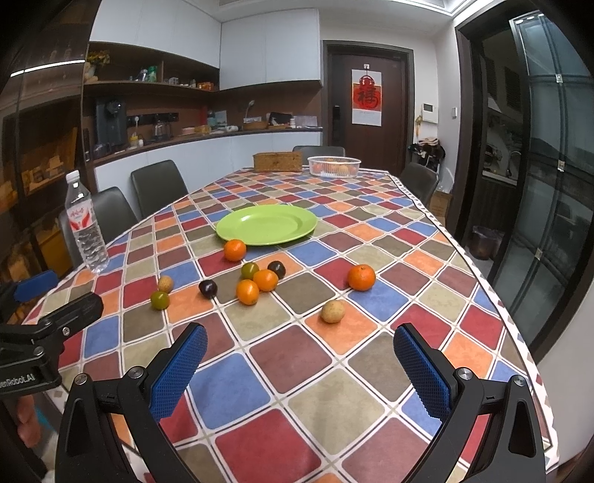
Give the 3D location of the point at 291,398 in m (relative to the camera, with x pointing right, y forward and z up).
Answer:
(-0.008, 0.185, -0.134)

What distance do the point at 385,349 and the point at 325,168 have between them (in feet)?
3.02

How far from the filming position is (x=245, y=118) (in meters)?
2.12

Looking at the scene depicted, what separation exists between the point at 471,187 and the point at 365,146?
1273mm

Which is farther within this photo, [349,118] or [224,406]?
[349,118]

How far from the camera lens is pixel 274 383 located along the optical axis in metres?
0.20

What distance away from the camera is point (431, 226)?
533mm

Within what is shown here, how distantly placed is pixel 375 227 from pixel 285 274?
27.4 cm

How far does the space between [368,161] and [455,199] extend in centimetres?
111.5

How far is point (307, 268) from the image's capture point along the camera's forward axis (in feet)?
1.22

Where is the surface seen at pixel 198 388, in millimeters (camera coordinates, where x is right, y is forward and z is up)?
(-103, 186, -133)

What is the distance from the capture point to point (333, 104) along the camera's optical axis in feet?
7.09

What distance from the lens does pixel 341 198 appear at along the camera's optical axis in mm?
715

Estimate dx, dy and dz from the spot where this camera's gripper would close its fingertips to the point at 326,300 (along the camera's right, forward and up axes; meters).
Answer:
(0.034, 0.177, -0.024)

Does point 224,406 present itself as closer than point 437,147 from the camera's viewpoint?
Yes

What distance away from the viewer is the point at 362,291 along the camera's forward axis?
12.65 inches

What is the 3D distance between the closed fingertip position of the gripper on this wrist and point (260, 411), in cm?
11.9

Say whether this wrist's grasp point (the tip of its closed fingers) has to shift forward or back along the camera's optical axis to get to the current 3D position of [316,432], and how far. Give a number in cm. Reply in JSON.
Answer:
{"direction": "forward", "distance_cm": 2.5}

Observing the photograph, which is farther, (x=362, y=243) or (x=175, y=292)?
(x=362, y=243)

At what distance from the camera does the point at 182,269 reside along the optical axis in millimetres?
371

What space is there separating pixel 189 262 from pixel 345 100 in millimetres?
2555

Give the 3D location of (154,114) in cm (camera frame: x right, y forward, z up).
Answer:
(-124.4, 137.3, 120.1)

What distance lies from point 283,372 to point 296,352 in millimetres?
29

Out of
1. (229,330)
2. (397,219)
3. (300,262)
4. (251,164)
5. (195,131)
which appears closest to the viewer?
(229,330)

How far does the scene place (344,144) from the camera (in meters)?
2.38

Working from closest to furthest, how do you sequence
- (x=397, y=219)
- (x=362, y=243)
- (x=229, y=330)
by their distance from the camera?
(x=229, y=330), (x=362, y=243), (x=397, y=219)

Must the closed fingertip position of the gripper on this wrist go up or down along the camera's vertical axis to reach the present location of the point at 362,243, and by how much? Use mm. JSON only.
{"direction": "up", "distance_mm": 62}
